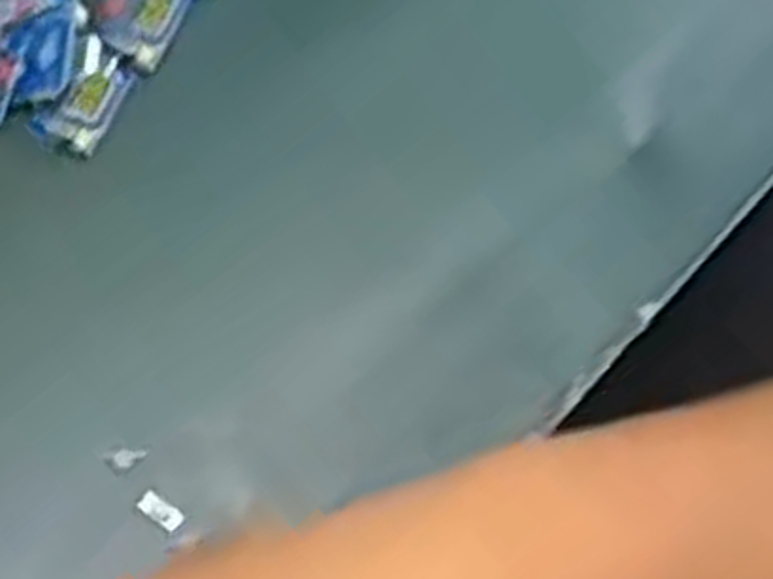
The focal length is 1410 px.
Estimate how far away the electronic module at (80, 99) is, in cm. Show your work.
Endpoints: (116, 55), (53, 149)
Physical span ≈ 3.2 cm
Span in pixels = √((116 − 53)² + (149 − 55)²) = 113 px
Distance from the camera = focal length × physical span ÷ span in pixels = 1410 × 3.2 ÷ 113 = 39.9 cm
